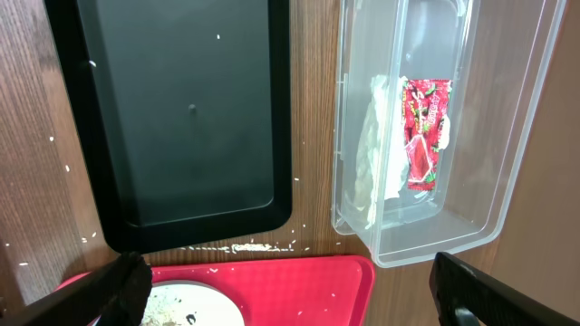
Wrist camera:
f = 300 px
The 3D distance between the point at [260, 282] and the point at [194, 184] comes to 16.5 centimeters.
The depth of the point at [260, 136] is 32.9 centimeters.
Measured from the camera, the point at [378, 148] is 27.5 centimeters away.
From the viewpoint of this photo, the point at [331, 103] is 34.7 centimeters away.
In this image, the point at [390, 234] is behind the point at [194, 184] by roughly 7.9 centimeters.
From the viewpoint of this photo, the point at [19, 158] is 26.5 centimeters away.
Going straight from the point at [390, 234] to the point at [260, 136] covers 22.3 centimeters.
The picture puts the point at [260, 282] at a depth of 39.1 centimeters.
